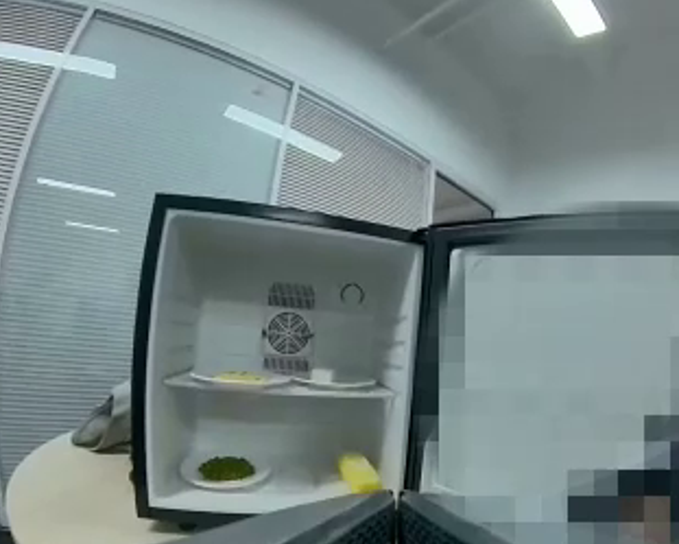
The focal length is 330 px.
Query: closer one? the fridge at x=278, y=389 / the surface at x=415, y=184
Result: The fridge at x=278, y=389, by the look of it.
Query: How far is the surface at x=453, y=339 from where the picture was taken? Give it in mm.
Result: Looks like 405 mm.
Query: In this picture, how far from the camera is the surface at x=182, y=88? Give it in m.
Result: 1.451 m.
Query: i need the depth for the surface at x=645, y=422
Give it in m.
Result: Roughly 0.234 m from the viewpoint.
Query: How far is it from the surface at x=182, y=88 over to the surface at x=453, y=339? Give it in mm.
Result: Straight line: 1674 mm.
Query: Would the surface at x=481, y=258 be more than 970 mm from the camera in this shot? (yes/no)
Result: No.
